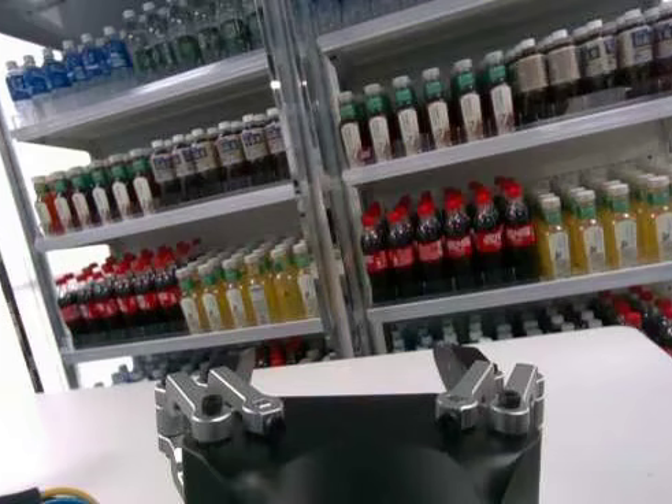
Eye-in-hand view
Query: Pixel (33,291) — depth, in m? Roughly is fine.
Result: 2.2
Query: How long would a straight line from pixel (33,291) to pixel (377,307) be, in m? Roughly is fine.
Result: 1.9
Query: How far does the camera sit from pixel (143,395), in m? Roughly is fine.
Result: 0.7
Query: Compared with pixel (130,104), is pixel (196,364) farther from the camera? Write 1 for yes and 0 for no.
Result: 1
Query: Quick one: pixel (377,307) nearer the lens than pixel (278,230)? Write 1 for yes and 0 for no.
Result: 1
Query: Depth estimate for pixel (52,23), please. Report lengths in m. Roughly is fine.
Result: 1.6
Query: Calculate the distance from pixel (130,104) to pixel (52,23). Report lengths in m. Roughly is fine.
Result: 0.6
